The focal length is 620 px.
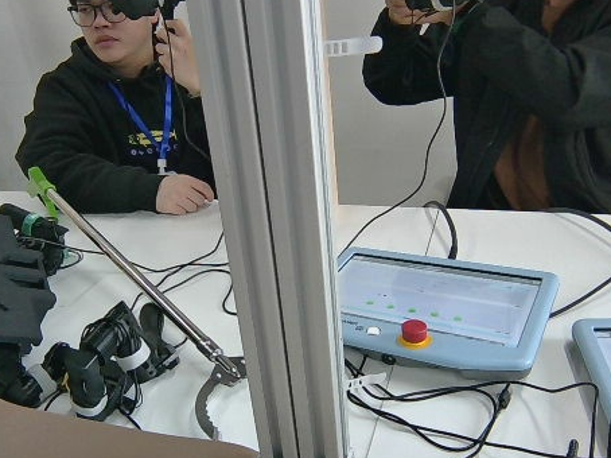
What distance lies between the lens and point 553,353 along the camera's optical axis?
732 millimetres

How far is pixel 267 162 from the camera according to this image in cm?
33.9

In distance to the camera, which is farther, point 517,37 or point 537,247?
point 517,37

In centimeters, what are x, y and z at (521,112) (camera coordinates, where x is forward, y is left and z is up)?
(127.9, -42.7, 23.0)

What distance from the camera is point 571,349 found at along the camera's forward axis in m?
0.734

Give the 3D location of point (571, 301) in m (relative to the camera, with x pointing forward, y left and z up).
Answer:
(0.818, -0.340, -0.093)

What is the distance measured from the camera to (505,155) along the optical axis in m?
1.358

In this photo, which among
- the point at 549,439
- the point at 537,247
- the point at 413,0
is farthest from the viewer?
the point at 413,0

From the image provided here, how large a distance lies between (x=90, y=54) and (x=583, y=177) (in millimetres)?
1081

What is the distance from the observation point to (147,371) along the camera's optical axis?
0.676 metres

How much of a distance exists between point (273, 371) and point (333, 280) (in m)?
0.076

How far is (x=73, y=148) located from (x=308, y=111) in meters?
1.120

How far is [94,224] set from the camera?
1.193 metres

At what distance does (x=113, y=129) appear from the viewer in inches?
56.81

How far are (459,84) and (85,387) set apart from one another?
1035mm

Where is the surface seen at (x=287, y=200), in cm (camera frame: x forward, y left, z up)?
(34.6, 1.0, 1.6)

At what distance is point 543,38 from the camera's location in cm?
116.6

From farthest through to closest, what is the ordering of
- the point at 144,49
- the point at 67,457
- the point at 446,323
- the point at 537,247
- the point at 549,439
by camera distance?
the point at 144,49 → the point at 537,247 → the point at 446,323 → the point at 549,439 → the point at 67,457

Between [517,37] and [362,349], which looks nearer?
[362,349]

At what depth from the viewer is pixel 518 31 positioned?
1.164m

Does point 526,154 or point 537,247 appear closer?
point 537,247

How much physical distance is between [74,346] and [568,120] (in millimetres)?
940

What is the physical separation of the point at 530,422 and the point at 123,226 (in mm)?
804
